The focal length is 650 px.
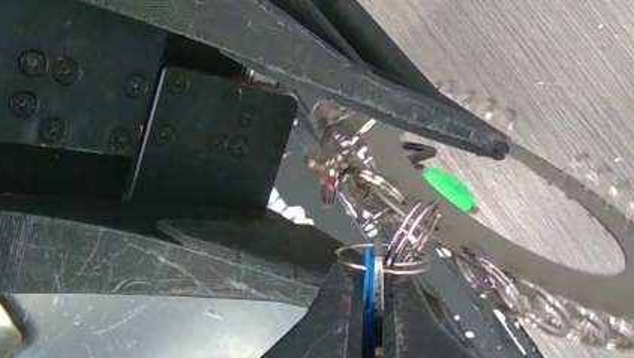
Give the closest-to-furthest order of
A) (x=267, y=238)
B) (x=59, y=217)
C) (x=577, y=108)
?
1. (x=59, y=217)
2. (x=267, y=238)
3. (x=577, y=108)

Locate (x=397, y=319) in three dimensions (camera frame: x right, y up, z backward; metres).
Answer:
(0.013, -0.023, -0.104)

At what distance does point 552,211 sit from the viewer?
0.464 m

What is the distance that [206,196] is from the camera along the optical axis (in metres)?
0.197

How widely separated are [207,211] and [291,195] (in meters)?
0.350

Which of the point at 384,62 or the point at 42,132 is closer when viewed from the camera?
the point at 42,132

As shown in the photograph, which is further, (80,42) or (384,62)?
(384,62)

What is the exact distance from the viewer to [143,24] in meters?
0.168

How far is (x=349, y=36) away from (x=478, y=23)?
311 mm

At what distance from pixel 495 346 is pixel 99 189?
0.387 meters

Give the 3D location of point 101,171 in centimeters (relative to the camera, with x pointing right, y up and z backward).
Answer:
(-5.7, 0.2, -18.1)

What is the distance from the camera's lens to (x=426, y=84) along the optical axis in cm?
17.5

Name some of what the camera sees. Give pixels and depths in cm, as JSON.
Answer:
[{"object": "blue key", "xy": [367, 342], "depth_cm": 9.8}]

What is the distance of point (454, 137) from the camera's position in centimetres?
14.9

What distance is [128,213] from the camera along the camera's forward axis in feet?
0.569

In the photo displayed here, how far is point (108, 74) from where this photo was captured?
16.7 cm

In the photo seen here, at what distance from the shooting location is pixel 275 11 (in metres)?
0.150

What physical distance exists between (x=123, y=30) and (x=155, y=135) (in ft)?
0.094
